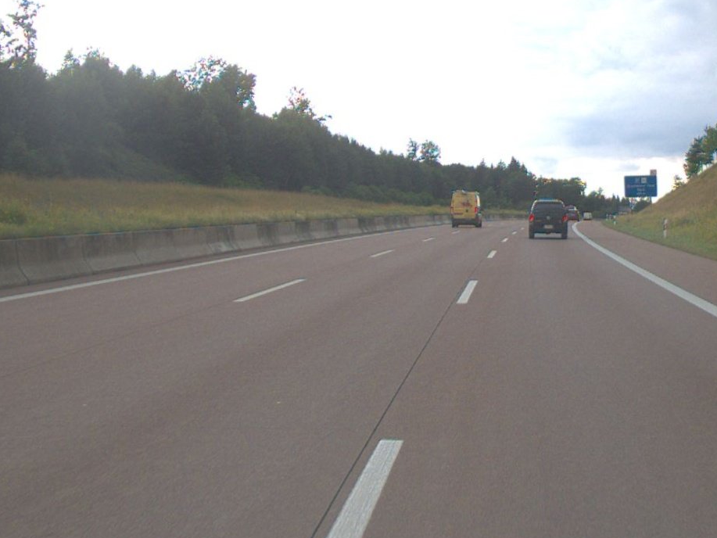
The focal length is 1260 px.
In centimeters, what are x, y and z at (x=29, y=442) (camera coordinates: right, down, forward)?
(-208, 104, 844)

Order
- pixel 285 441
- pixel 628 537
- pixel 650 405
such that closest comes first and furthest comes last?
pixel 628 537
pixel 285 441
pixel 650 405

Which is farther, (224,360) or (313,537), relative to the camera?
(224,360)

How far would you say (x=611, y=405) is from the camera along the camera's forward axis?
9618 millimetres

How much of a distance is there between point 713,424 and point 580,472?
1.87 metres

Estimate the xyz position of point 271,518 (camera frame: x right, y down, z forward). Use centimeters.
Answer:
(-41, 115, 629)

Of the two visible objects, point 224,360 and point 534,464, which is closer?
point 534,464

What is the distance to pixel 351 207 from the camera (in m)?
70.9

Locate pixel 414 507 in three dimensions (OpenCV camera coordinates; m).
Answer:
(0.29, 1.16, 6.54)

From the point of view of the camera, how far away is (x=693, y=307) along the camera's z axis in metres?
18.8

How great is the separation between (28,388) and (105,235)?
18.6 metres

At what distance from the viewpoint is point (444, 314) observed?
1779 centimetres

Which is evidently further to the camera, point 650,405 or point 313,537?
point 650,405

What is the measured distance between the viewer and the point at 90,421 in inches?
361

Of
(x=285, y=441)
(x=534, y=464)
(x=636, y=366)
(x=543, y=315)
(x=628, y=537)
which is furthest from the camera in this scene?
(x=543, y=315)

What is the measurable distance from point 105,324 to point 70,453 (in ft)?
28.1

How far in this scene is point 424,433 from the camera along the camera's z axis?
852 centimetres

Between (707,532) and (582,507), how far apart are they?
2.50 ft

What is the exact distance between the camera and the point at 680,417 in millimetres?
9074

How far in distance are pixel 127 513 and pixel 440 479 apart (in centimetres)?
169

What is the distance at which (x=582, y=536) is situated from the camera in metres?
5.88

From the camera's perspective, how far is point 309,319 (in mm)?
17036

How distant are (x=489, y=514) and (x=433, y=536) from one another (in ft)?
1.55
